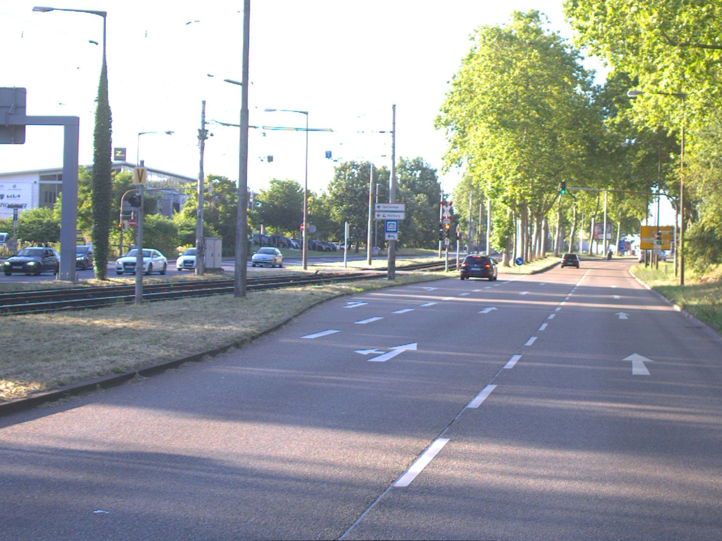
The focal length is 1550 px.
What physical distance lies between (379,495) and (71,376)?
6.91 metres

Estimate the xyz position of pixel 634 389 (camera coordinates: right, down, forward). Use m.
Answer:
(3.35, 1.45, 18.96)

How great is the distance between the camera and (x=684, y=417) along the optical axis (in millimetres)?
15895

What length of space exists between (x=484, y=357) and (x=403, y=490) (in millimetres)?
13806

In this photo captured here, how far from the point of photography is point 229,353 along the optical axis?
22397mm

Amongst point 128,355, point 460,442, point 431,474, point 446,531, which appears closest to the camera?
point 446,531

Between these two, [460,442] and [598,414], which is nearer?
[460,442]

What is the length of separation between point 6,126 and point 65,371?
39980mm

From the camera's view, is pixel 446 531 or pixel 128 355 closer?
pixel 446 531

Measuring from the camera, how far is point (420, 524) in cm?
893

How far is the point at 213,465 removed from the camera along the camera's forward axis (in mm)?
11097

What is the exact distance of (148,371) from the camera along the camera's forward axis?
17.9 meters

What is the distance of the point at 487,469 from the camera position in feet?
37.2

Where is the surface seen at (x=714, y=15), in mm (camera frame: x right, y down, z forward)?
(13500, -9682, 58995)

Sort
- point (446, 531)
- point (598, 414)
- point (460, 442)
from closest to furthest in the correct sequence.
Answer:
point (446, 531) < point (460, 442) < point (598, 414)

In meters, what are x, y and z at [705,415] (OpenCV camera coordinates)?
(3.61, 1.51, 16.16)

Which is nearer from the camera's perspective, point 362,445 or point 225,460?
point 225,460

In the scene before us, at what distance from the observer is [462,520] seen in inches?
361

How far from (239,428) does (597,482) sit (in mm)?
3628

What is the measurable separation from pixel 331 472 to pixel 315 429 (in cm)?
271

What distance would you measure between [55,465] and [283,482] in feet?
5.27

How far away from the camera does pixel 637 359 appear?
24.6 m

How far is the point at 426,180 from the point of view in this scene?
70.7m
